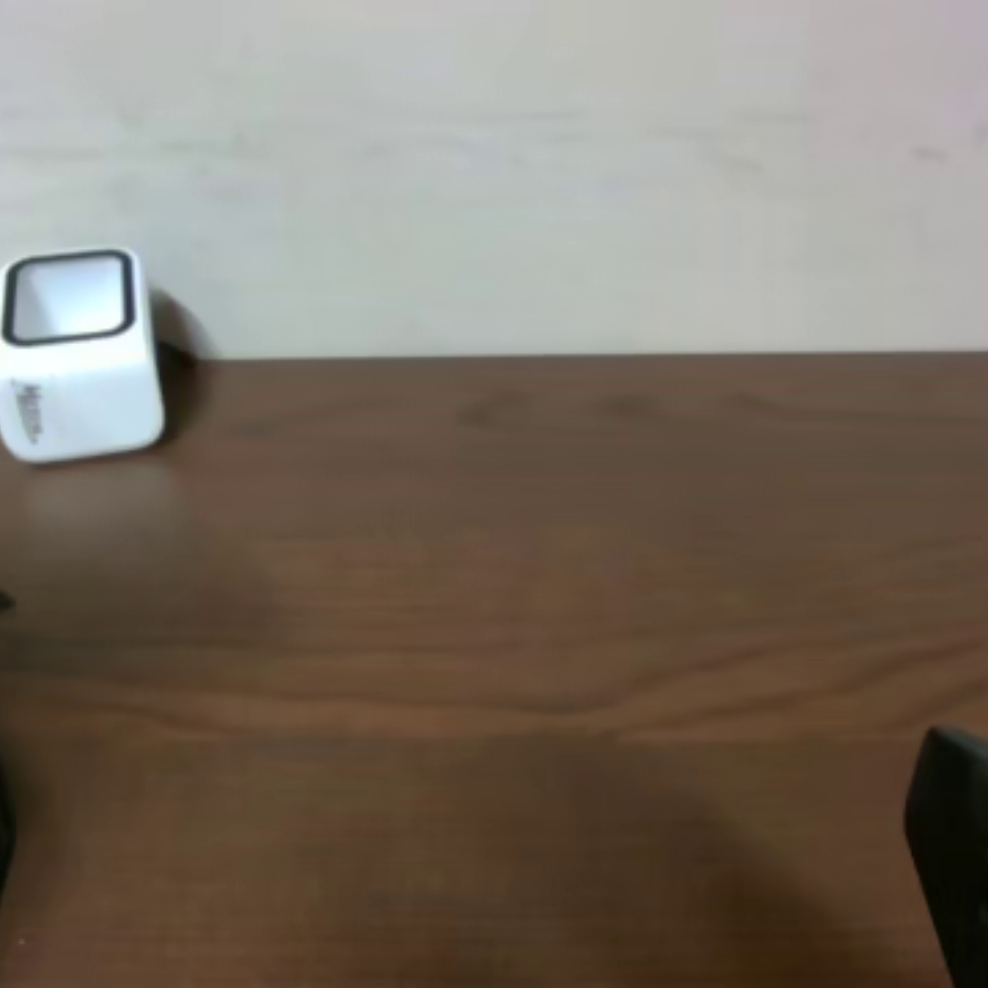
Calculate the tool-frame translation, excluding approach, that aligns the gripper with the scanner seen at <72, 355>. You'd move 20 centimeters left and 6 centimeters down.
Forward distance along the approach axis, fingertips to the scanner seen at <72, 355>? 39 centimeters from the fingertips.
